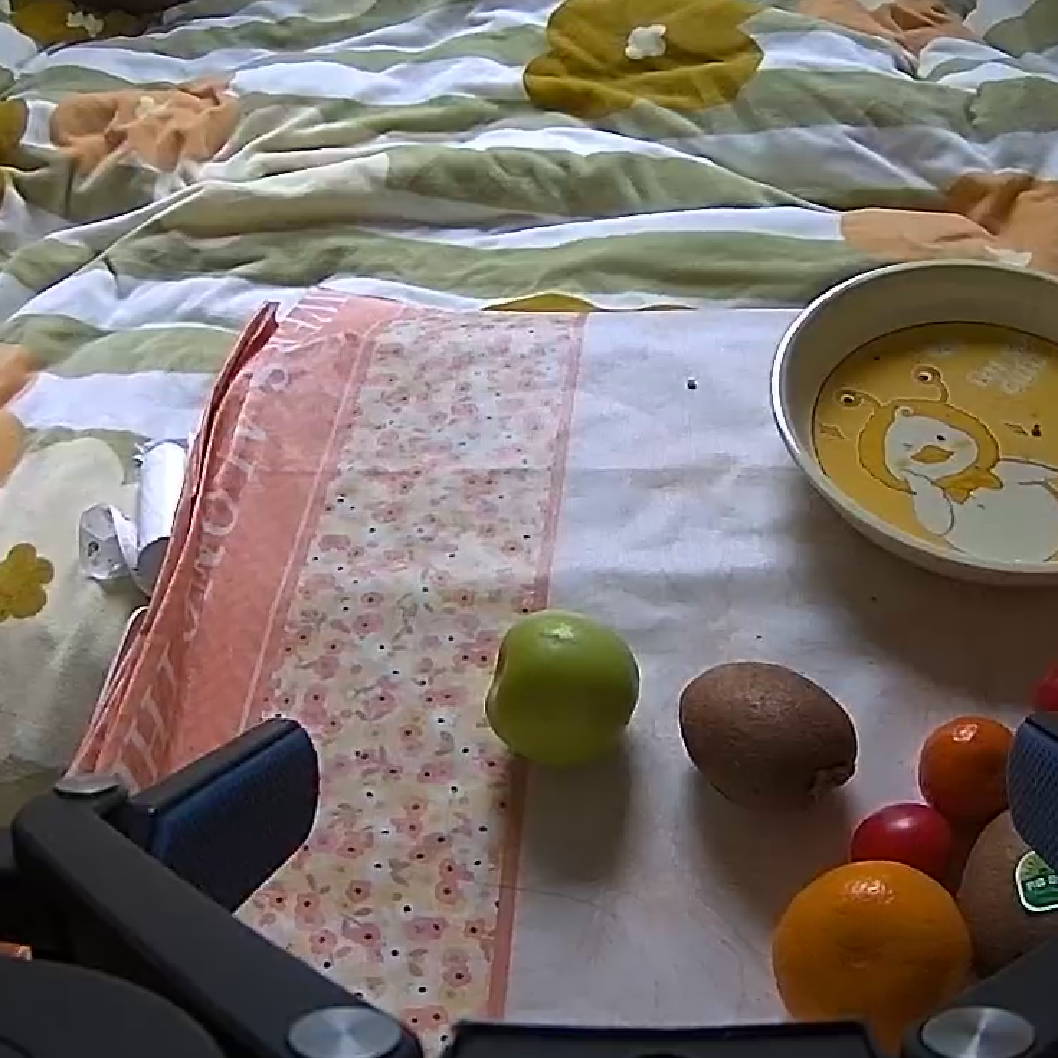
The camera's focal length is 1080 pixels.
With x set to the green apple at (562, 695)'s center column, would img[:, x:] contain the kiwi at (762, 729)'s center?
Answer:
yes
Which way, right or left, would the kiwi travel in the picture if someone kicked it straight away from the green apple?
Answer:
right
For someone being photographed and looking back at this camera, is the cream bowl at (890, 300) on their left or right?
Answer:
left
